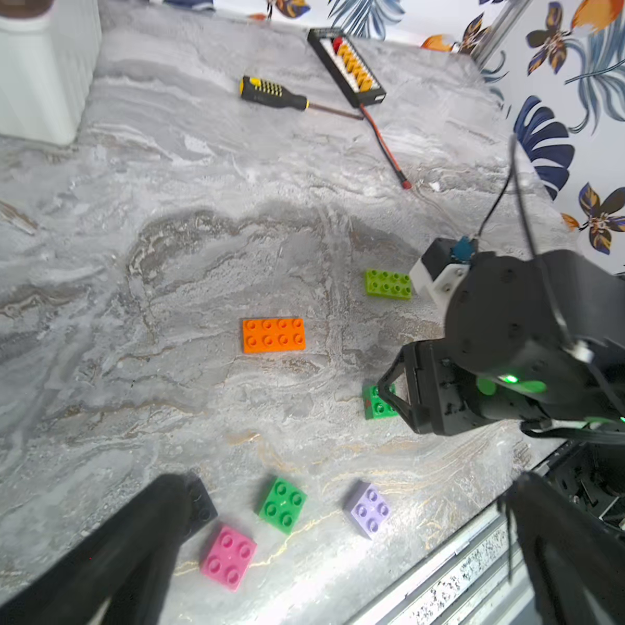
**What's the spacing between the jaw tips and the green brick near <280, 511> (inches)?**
~9.6 inches.

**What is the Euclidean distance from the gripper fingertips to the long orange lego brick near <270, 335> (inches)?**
~10.9 inches.

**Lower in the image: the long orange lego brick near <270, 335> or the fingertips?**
The fingertips.

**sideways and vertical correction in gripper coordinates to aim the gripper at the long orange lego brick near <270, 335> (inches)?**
3.3 inches to the left / 4.2 inches down.

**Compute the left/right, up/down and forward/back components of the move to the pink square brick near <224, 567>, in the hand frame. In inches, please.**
3.8 inches to the left / 8.3 inches down / 3.6 inches forward.

